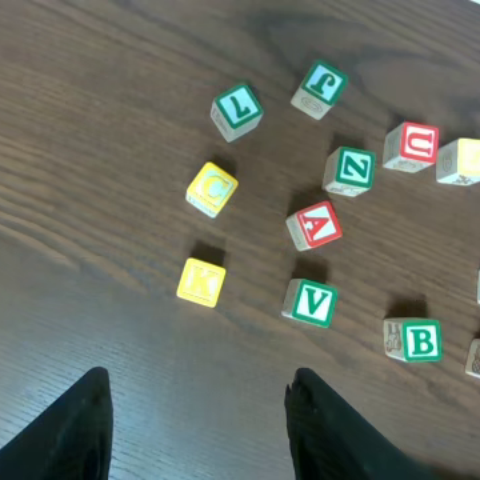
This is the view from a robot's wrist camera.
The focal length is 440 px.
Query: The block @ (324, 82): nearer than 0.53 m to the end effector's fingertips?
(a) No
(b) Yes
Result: b
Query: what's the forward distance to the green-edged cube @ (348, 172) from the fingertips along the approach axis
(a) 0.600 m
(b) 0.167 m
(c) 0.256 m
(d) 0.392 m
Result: c
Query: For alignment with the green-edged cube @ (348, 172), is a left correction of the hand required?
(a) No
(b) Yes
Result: a
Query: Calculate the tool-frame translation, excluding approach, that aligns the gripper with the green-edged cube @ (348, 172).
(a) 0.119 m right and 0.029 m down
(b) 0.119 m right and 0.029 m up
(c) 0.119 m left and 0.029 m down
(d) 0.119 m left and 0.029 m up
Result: a
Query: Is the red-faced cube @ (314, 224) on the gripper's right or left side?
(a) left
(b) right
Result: b
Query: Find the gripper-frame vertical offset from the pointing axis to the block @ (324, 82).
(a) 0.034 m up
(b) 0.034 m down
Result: a
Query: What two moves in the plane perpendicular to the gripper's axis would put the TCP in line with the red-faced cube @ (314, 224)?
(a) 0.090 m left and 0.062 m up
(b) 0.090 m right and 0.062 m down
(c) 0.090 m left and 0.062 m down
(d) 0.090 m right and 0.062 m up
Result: b
